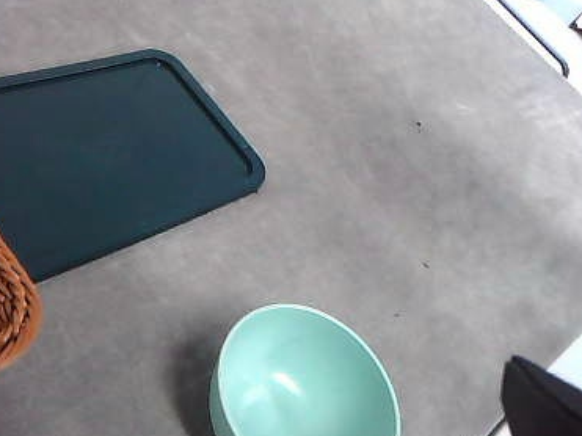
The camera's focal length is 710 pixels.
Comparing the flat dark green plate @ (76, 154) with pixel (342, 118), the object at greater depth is pixel (342, 118).
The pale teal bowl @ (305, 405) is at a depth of 466 mm.
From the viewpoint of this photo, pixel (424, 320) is 586 mm away.
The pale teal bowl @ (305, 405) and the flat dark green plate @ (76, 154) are 241 mm apart.
